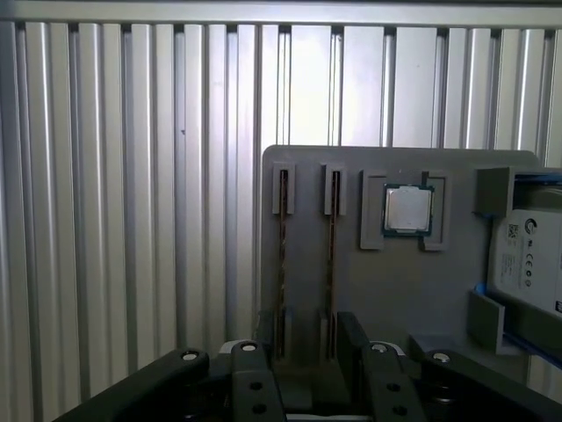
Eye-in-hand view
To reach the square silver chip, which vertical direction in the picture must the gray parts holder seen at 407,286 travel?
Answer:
up
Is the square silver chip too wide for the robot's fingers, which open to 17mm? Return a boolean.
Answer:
true
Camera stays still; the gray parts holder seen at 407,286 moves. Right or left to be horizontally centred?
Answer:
left
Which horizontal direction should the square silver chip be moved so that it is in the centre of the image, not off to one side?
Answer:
left
